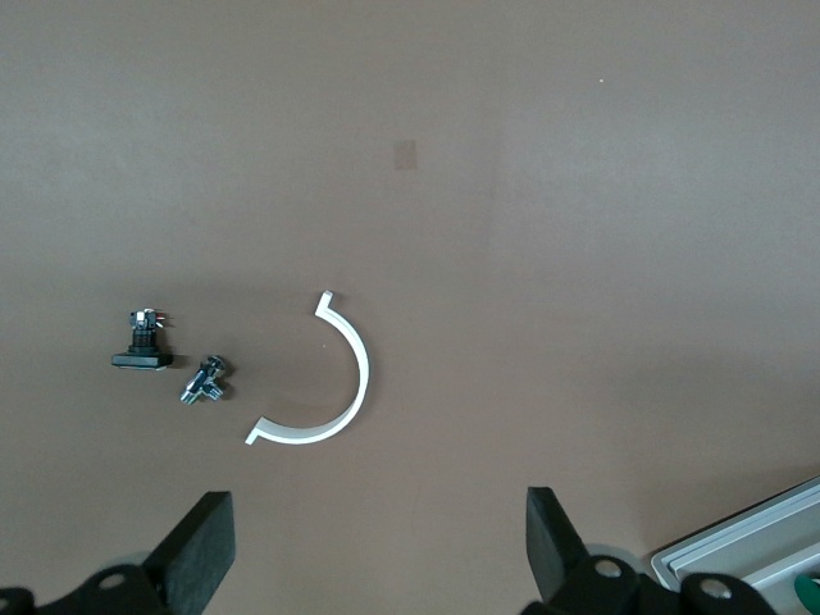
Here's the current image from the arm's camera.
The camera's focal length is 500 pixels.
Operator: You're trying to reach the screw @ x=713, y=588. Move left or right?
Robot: right
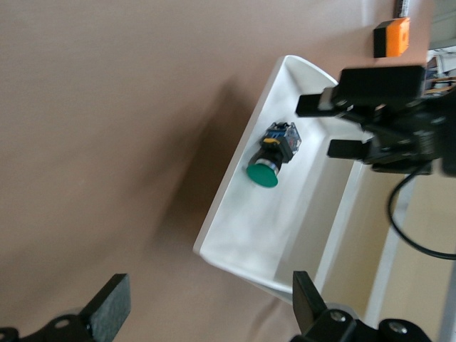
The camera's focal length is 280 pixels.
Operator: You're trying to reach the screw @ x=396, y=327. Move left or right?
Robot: right
